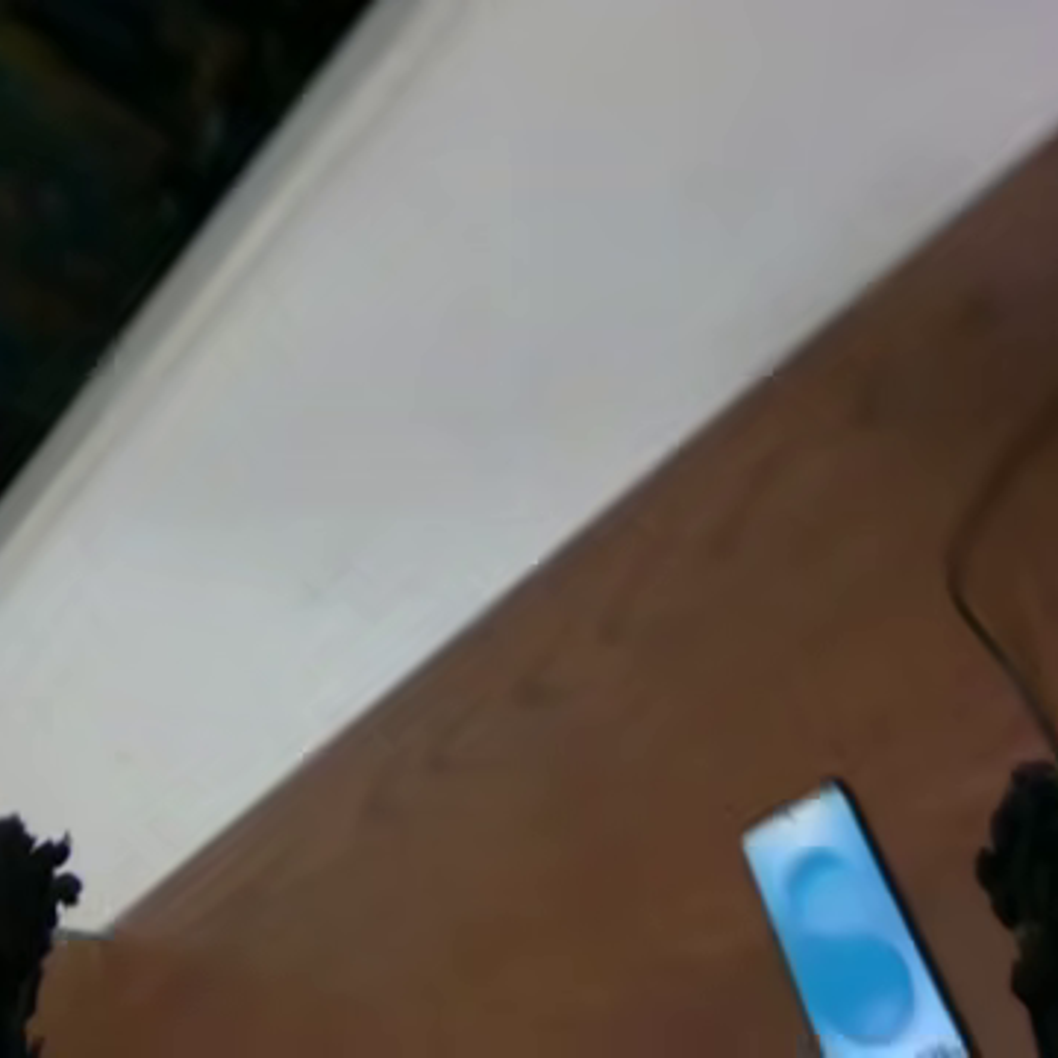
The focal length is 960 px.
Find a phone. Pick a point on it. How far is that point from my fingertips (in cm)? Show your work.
Where the fingertips would meet: pixel (479, 874), depth ≈ 9.5 cm
Phone: pixel (880, 1009), depth ≈ 49.2 cm
Ahead = object depth − fingertip depth = 49.2 − 9.5 = 39.7 cm
Right of the fingertips ≈ 20.7 cm
Down from the fingertips ≈ 21.7 cm
Distance = √(ahead² + right² + down²) = √(39.7² + 20.7² + 21.7²) = 49.8 cm
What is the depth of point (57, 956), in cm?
106.5
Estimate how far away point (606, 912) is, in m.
0.639
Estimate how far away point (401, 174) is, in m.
0.560
